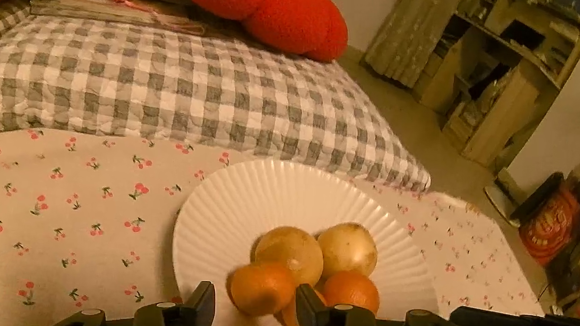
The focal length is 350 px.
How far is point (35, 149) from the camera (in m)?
0.274
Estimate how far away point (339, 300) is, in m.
0.222
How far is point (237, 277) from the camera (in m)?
0.211
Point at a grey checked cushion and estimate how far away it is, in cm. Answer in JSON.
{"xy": [173, 94], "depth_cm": 32.3}
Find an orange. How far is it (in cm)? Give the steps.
Position in the image: (263, 289)
Edges: (260, 262), (263, 315)
Size in pixels = √((263 − 260)² + (315 − 262)²) = 53 px
Real size ≈ 3.3 cm
Distance = focal length × real size ÷ size in pixels = 350 × 3.3 ÷ 53 = 21.8 cm
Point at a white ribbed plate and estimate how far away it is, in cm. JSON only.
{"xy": [266, 196], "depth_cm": 28.7}
